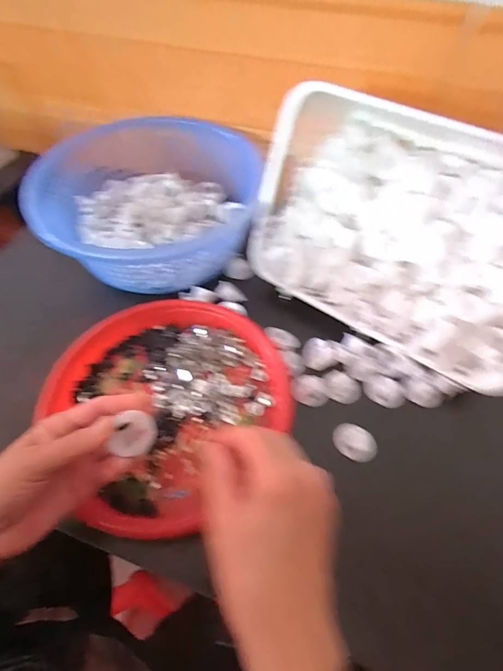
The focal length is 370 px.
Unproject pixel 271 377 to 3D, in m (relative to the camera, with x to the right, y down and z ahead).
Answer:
(0.023, 0.046, 0.406)

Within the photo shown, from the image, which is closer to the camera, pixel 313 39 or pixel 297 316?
pixel 313 39

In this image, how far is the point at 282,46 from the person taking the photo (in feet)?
1.293

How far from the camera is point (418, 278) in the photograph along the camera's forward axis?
0.388 meters

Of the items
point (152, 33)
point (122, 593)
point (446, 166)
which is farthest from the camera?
point (122, 593)

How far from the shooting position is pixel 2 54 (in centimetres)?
53.3

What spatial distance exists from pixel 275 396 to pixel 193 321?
13.4 cm

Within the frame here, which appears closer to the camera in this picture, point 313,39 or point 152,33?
point 313,39

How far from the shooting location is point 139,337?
0.427 m

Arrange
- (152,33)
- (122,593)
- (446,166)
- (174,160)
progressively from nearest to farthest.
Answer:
(446,166) → (152,33) → (174,160) → (122,593)

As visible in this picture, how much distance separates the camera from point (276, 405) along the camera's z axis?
38.3 centimetres

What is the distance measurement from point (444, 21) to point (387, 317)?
0.295 metres

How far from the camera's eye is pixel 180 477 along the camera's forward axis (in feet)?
1.117

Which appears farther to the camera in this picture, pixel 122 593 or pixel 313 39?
pixel 122 593

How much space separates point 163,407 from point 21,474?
0.499ft

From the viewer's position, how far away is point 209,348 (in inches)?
16.35

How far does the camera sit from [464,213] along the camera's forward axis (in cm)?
36.9

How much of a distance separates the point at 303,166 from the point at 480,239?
0.205 meters

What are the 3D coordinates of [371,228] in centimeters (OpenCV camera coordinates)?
(13.3, -11.9, 40.8)

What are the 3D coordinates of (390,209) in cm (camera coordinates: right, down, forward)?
(14.9, -13.5, 39.5)

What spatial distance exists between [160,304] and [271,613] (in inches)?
12.58

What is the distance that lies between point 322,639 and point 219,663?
0.358 metres

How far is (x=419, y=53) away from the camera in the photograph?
0.398 metres
